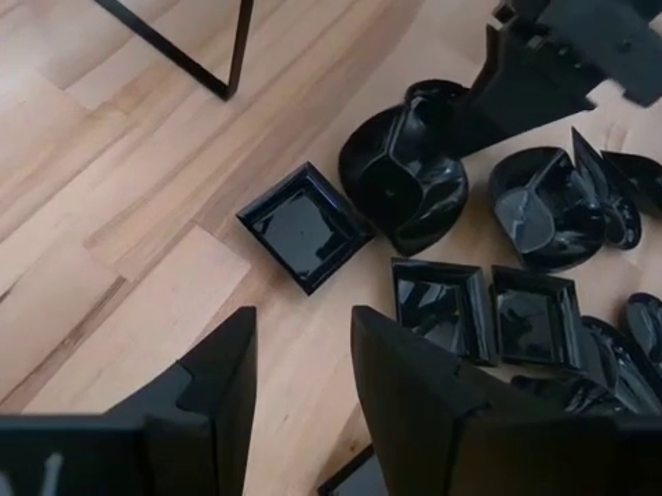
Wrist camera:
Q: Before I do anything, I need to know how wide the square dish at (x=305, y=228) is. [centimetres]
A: Roughly 6.2 centimetres.
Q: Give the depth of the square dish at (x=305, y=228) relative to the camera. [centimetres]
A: 27.1 centimetres, roughly.
